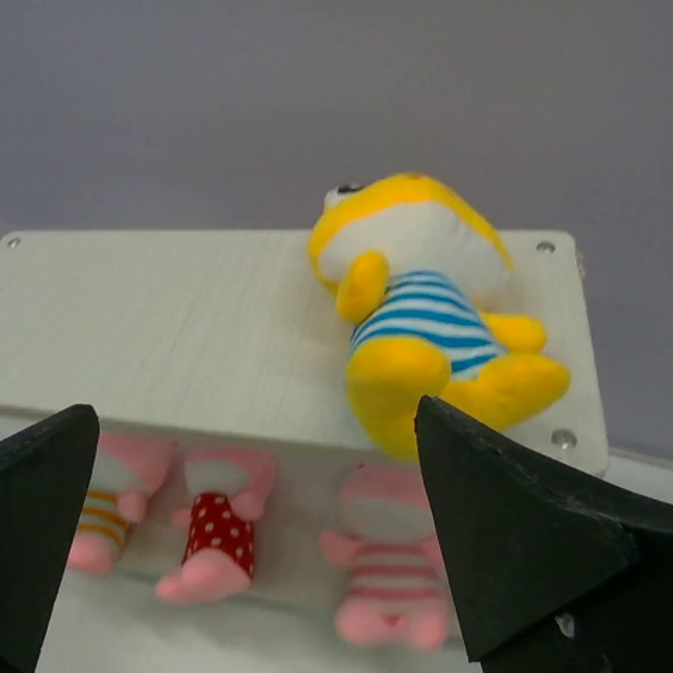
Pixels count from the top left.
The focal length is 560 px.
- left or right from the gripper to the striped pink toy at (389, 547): right
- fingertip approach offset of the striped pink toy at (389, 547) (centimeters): 8.8
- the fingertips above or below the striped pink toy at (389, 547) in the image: above
